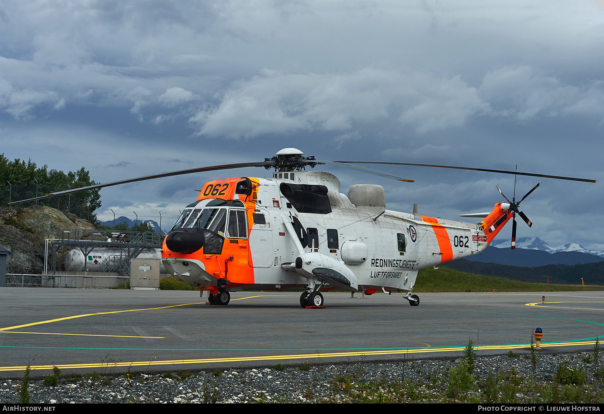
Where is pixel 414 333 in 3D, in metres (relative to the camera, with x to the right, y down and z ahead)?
(2.89, 3.23, 13.43)

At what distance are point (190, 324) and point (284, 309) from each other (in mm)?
6833

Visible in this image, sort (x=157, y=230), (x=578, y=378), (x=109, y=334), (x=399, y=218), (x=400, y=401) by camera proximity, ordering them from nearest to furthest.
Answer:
(x=400, y=401) < (x=578, y=378) < (x=109, y=334) < (x=399, y=218) < (x=157, y=230)

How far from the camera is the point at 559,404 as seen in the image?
675cm

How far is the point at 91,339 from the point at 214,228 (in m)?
9.34

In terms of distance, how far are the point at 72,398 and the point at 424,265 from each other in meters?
22.0

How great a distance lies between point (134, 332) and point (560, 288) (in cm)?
6213

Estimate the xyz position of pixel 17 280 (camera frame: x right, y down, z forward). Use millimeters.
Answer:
(-26486, 6795, 48781)

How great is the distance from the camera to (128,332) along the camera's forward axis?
11.9 m

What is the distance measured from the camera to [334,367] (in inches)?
346

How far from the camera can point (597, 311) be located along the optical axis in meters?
23.2

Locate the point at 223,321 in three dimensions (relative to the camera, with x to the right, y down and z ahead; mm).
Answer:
(-2214, 3211, 14758)

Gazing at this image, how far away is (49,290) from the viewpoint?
1452 inches

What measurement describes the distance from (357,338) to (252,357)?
3.61 metres

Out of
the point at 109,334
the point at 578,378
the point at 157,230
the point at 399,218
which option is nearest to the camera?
the point at 578,378

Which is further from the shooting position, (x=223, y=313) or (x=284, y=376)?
(x=223, y=313)

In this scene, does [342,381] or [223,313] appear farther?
[223,313]

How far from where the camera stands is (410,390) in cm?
736

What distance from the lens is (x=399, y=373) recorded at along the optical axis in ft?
28.5

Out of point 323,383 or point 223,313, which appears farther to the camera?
point 223,313

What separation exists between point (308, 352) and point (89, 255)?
4685cm

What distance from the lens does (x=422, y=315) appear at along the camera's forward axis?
1867 centimetres

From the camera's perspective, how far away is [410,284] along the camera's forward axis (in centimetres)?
2589
